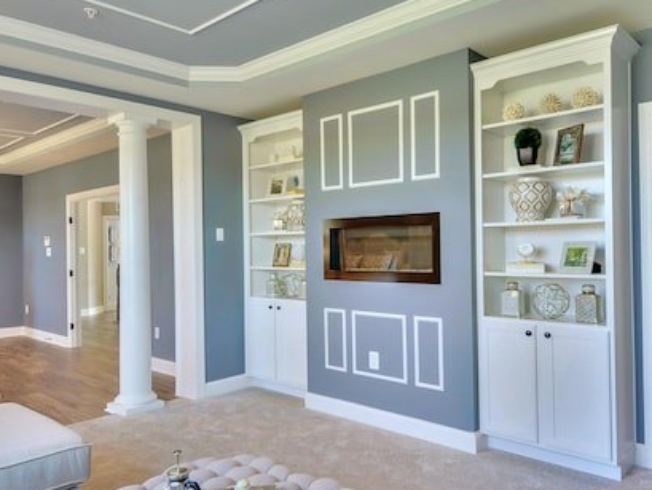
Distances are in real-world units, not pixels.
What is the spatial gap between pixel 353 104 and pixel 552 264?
183 cm

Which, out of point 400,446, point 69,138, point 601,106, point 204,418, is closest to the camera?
point 601,106

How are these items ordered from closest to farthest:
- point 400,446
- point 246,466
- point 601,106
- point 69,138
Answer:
point 246,466, point 601,106, point 400,446, point 69,138

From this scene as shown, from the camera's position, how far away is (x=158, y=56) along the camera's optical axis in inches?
158

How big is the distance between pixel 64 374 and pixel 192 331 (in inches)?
77.4

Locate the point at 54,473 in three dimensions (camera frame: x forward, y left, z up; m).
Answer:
(2.33, 1.11, -0.94)

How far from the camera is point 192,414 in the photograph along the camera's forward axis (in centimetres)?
438

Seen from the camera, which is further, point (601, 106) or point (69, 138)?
point (69, 138)

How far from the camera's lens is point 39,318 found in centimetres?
828

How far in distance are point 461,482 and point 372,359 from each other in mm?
1200

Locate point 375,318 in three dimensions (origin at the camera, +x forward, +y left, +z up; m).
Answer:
(3.99, -0.36, -0.53)

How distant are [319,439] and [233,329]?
5.61 feet

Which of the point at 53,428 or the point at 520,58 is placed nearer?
the point at 53,428

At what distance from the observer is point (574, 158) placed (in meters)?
3.17

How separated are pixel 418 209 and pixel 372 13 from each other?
1.27 m

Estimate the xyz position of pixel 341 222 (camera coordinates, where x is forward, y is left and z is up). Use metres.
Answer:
(4.20, -0.13, 0.17)

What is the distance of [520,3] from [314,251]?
2.34 m

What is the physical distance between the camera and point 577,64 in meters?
3.18

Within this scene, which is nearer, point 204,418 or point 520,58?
point 520,58

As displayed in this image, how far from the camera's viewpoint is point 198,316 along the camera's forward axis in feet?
16.0

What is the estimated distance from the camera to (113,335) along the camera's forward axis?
843 cm

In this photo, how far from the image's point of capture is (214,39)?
12.0 feet

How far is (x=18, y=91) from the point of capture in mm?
3857
